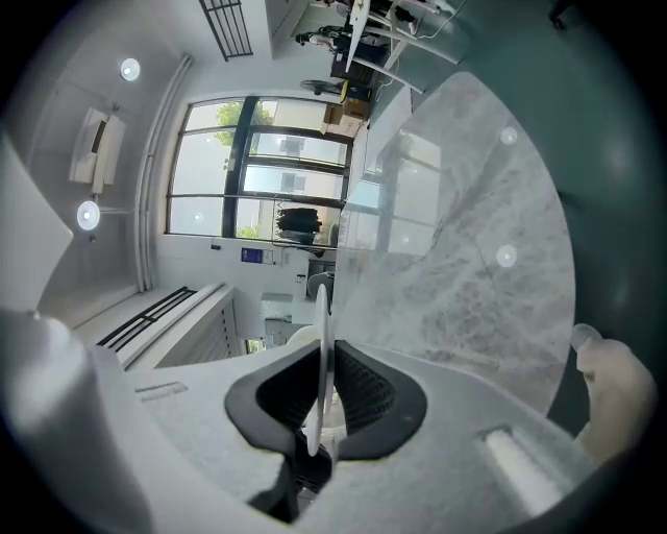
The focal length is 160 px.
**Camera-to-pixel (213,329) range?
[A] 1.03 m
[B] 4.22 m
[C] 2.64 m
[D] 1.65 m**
C

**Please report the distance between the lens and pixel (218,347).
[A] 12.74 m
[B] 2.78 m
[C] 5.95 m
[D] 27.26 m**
B

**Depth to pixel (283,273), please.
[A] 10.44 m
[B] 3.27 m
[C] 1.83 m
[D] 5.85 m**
B

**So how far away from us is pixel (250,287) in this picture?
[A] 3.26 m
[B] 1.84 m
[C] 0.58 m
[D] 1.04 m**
A

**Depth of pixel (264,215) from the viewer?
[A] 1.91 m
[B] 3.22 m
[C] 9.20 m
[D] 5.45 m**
B

